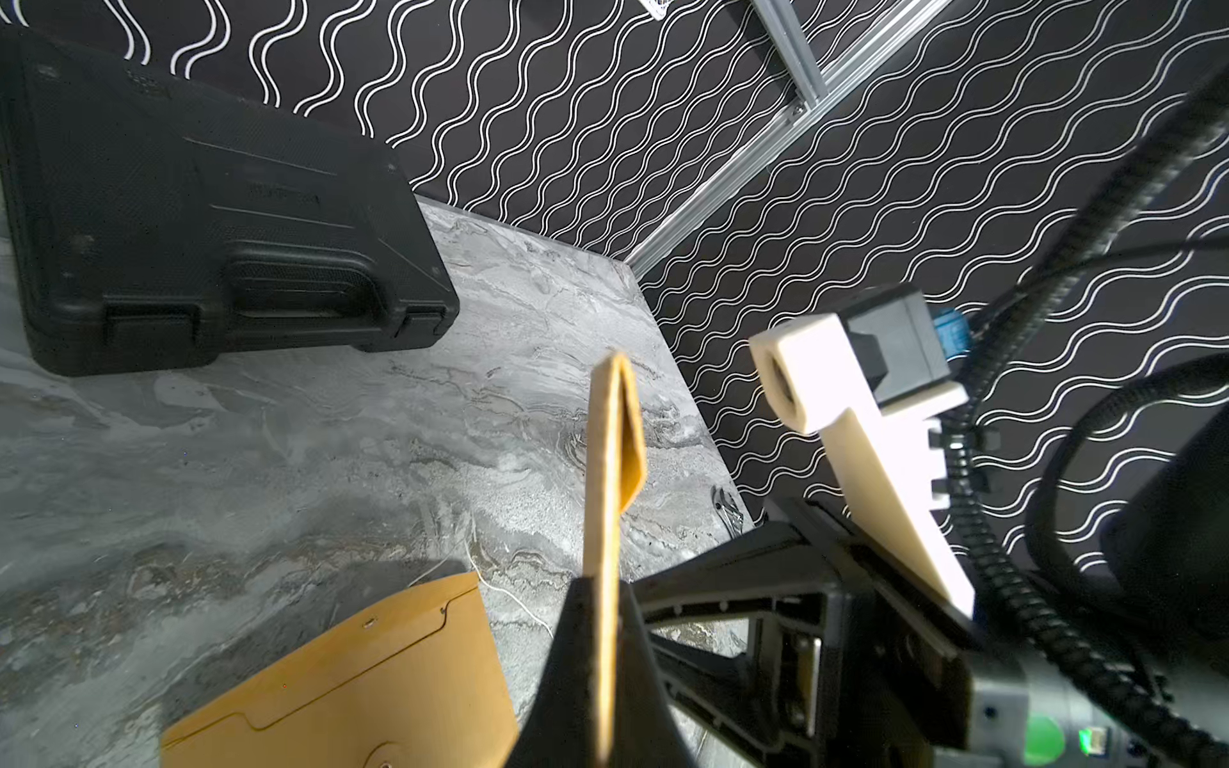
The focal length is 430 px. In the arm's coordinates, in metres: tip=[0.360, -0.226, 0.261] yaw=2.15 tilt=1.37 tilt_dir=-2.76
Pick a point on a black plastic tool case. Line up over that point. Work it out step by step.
Black plastic tool case: pixel (215, 225)
Where the gripper would land: (271, 742)
Error right in the image ~ -0.154 m
Error up in the image ~ 0.199 m
Image right, in the arm's axes = (cos(yaw), sin(yaw)) = (cos(2.15), sin(2.15)) = (-0.547, 0.837)
Image up, in the arm's axes = (-sin(yaw), cos(yaw)) = (-0.837, -0.547)
Move = error right * image right + error up * image up = -0.154 * (-0.547, 0.837) + 0.199 * (-0.837, -0.547) = (-0.082, -0.238) m
Target = tip + move = (0.360, -0.226) + (-0.082, -0.238) = (0.278, -0.464) m
Length of the move = sqrt((-0.082)**2 + (-0.238)**2) = 0.252 m
Lined up before moving (within 0.02 m)? 0.252 >= 0.02, so no
